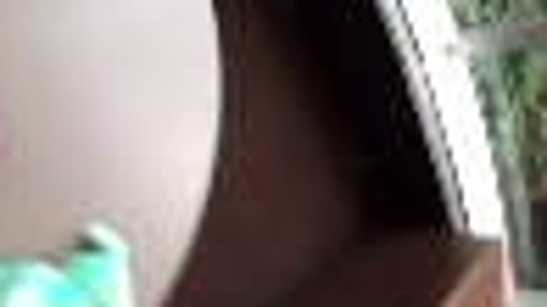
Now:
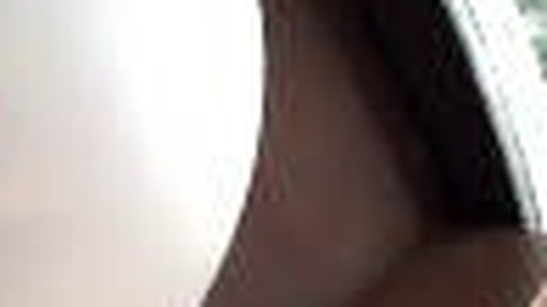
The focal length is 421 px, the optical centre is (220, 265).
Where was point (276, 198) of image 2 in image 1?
[223, 199]
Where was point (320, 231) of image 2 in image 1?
[263, 229]
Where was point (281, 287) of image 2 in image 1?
[227, 280]
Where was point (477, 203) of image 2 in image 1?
[406, 206]
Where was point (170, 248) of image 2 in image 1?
[140, 253]
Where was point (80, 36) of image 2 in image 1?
[71, 76]
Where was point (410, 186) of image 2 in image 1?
[346, 189]
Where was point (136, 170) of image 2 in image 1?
[115, 190]
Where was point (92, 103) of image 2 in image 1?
[80, 134]
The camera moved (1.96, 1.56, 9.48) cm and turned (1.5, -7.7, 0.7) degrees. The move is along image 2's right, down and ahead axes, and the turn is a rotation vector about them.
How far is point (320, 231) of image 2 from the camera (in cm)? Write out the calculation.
Match in image 1: (263, 229)
Lens distortion: small
Corrected for the turn = (263, 229) rotated by (-1.5, 7.7, -0.7) degrees = (321, 239)
Shift in y = 239 - 231 = 8 px, too small to triangulate
Depth by eye ≈ 106.3 cm
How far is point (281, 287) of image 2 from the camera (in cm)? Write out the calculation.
Match in image 1: (227, 280)
Lens distortion: small
Corrected for the turn = (227, 280) rotated by (-1.5, 7.7, -0.7) degrees = (284, 291)
Shift in y = 291 - 287 = 4 px, too small to triangulate
Depth by eye ≈ 102.3 cm
